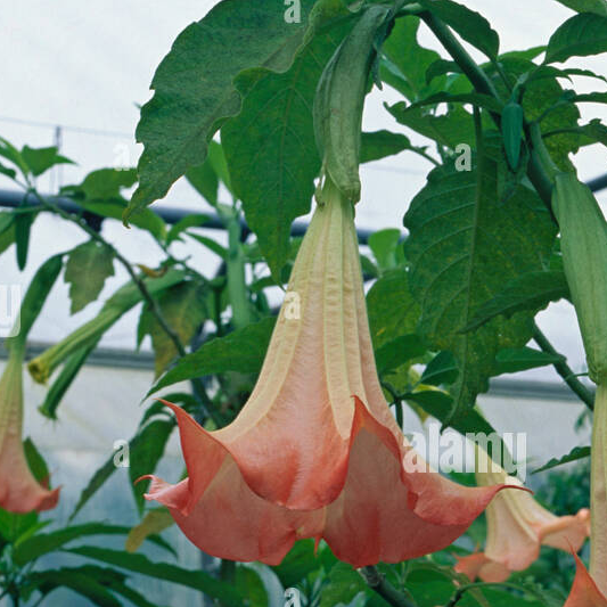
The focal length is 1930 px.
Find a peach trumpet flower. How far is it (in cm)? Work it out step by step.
Position in the image: (317, 435)
Edges: (313, 536), (326, 179)
Size in pixels = √((326 - 313)² + (536 - 179)²) = 357 px
True size ≈ 17.7 cm
Distance from the camera = focal length · true size / size in pixels = 1930 · 17.7 / 357 = 95.7 cm
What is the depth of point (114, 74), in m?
3.80
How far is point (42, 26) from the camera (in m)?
3.62
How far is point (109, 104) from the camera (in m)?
3.90
